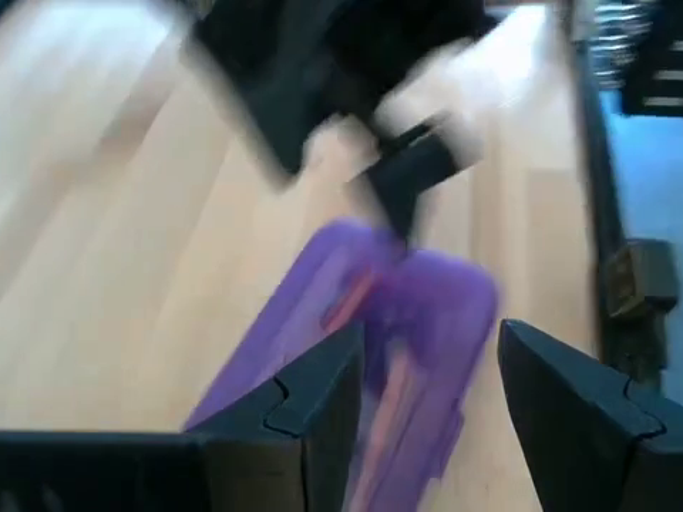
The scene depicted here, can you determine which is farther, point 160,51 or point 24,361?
point 160,51

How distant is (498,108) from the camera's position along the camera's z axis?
0.46 metres

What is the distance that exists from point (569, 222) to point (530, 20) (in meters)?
0.30

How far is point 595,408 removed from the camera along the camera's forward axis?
6.2 centimetres

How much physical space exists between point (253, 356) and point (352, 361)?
0.928 ft

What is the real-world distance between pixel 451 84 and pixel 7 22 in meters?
0.63

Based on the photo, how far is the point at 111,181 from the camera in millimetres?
478

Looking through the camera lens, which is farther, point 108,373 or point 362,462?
point 108,373

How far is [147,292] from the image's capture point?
399mm

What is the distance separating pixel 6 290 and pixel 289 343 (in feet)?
0.86

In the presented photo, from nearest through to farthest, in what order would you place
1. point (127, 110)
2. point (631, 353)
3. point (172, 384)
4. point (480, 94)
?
1. point (631, 353)
2. point (172, 384)
3. point (480, 94)
4. point (127, 110)

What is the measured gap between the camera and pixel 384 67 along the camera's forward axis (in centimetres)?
24.5

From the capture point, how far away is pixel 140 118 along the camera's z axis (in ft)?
1.73

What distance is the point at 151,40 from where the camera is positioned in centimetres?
61.0

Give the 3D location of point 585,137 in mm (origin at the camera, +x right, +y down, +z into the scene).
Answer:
(233, -113, 422)

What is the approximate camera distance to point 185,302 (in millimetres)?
388

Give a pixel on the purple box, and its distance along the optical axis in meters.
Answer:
(392, 320), 0.344 meters

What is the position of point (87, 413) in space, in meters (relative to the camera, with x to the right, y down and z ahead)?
(-0.185, 0.115, 0.349)
